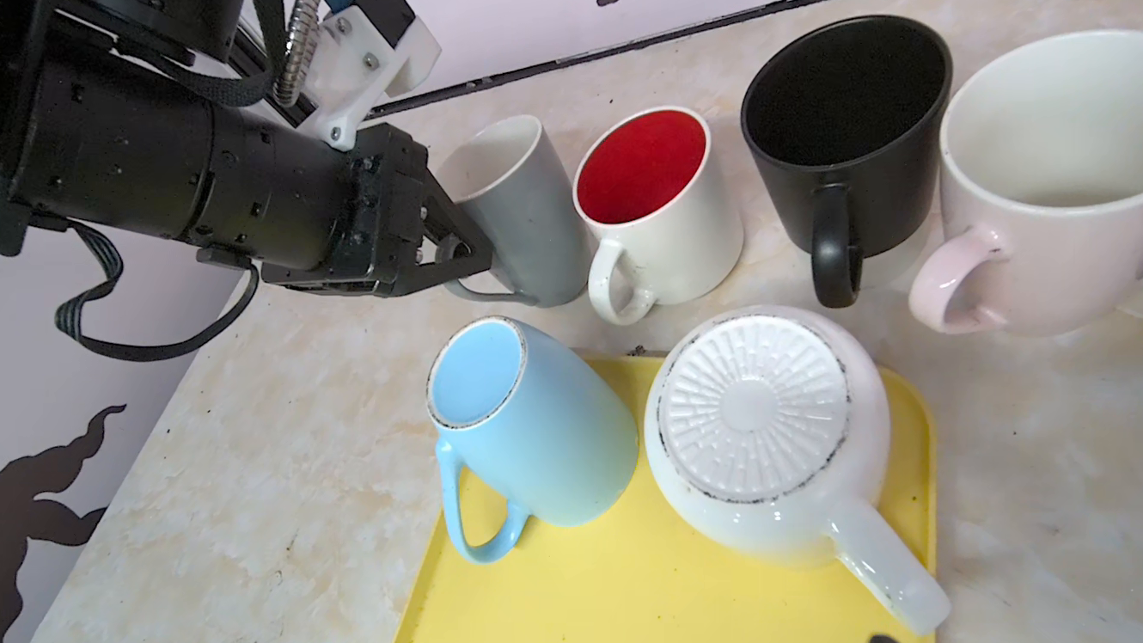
- The black mug located at 841,105 is not as close as the white mug located at 658,180 to which side edge of the photo, left or right?
A) right
B) left
- B) left
- Which horizontal direction in the camera image points from the blue mug located at 527,413 toward the black mug located at 841,105: right or left?
A) right
B) left
- A) right
- Treating the image as a 2D array with row 0 at the bottom, is the black mug located at 841,105 in a higher-numbered row than the blue mug located at 527,413?
A) no
B) yes
- B) yes
- If you rotated this photo by 180 degrees, would the blue mug located at 527,413 be the higher of the two, compared with the black mug located at 841,105?
A) no
B) yes
- B) yes
